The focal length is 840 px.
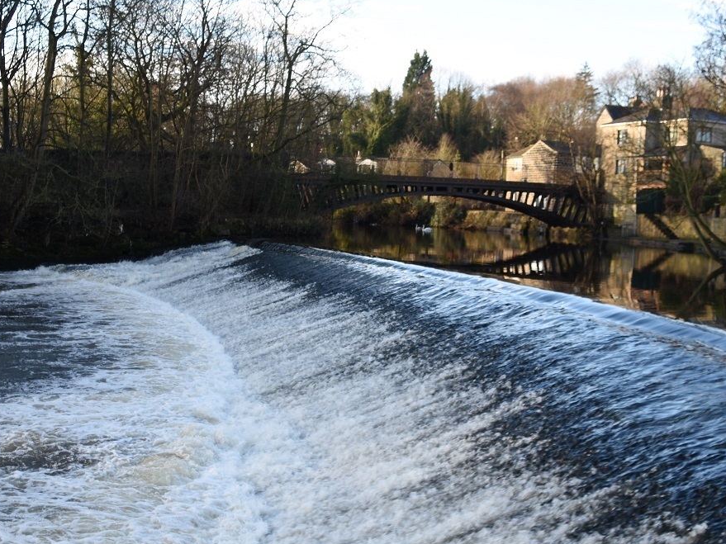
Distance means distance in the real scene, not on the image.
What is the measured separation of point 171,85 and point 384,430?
30648 millimetres

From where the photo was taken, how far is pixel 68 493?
268 inches

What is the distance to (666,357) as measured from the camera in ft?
26.7

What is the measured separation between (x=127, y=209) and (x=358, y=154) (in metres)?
40.6

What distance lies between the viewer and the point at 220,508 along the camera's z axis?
6.93 metres

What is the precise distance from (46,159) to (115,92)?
22.3 ft

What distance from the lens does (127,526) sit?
6265 millimetres

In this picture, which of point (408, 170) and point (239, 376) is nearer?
point (239, 376)

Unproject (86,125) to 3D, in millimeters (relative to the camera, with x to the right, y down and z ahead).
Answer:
(-11123, -5899, 33532)

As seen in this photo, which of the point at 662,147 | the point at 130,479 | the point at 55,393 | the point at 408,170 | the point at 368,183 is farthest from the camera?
the point at 408,170

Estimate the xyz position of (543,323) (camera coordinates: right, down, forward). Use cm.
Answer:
(217, 63, 1030)

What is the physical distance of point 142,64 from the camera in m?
34.1

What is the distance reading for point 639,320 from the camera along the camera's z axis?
9.92 m

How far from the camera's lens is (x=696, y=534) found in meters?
4.81

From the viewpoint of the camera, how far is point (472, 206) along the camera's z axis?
6041 centimetres

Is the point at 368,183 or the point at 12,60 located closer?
the point at 12,60

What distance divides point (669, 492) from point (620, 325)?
4.58m

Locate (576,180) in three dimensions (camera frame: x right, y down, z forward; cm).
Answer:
(1194, -510, 4823)

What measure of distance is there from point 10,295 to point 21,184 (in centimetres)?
952

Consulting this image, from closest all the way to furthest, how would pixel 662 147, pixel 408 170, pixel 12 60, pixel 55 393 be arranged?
pixel 55 393 → pixel 12 60 → pixel 662 147 → pixel 408 170

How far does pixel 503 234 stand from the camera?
55.6 meters

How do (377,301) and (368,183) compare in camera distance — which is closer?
(377,301)

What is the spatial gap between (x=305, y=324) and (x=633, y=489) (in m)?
8.55
